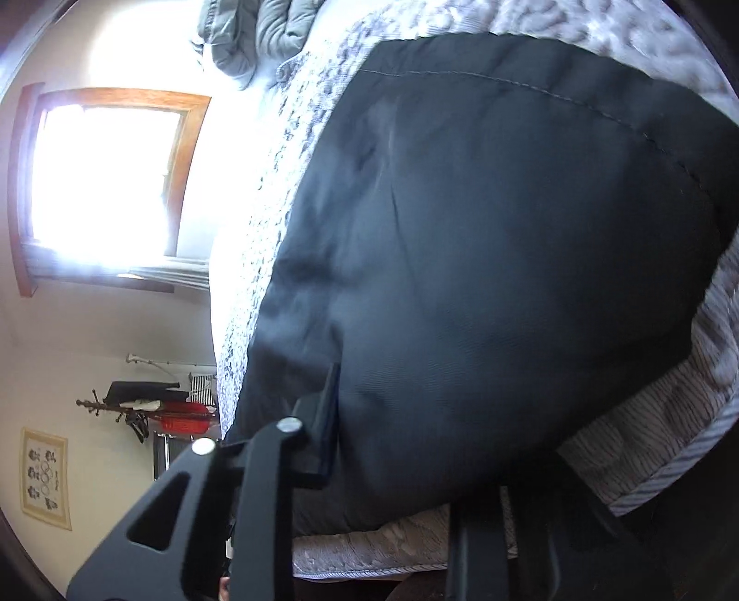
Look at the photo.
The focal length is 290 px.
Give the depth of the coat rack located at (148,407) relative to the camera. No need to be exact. 1604 millimeters
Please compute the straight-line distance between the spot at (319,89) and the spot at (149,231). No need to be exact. 2266 millimeters
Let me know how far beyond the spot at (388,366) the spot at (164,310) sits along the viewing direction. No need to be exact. 1992 millimeters
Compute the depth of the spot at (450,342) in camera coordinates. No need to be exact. 75 millimeters
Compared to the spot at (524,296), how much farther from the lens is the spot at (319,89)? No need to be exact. 270 millimeters
